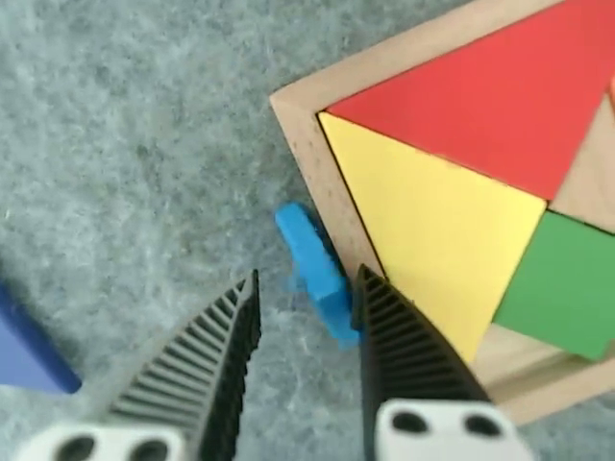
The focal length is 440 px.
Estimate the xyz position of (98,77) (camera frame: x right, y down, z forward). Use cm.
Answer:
(-5.2, -3.9, 11.5)

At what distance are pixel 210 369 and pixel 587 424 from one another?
118 mm

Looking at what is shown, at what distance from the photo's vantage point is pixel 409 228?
11.4cm

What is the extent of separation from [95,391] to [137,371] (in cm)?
5.4

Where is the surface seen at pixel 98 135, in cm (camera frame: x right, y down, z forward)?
(-5.3, -2.4, 11.7)

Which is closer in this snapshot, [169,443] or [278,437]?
[169,443]

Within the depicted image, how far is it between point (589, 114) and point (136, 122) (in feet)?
0.38

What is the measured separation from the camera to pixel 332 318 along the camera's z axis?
0.11 m

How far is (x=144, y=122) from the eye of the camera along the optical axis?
117 mm

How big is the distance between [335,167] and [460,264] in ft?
0.14

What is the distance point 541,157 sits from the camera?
11.1 cm

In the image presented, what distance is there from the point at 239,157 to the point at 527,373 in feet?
0.34

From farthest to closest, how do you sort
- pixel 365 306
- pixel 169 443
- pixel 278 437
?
pixel 278 437, pixel 365 306, pixel 169 443

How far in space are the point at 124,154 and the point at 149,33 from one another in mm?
32

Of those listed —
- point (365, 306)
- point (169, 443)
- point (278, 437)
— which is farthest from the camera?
point (278, 437)

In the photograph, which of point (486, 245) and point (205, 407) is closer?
point (205, 407)

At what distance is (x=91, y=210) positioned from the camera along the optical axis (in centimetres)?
12.0

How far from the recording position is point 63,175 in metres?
0.12

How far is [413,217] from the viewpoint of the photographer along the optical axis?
0.372ft

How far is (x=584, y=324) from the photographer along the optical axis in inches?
4.73

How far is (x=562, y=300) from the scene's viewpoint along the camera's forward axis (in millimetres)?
119

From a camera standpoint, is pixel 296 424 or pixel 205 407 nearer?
pixel 205 407

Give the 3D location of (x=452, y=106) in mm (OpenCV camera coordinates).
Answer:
(38, -30, 109)
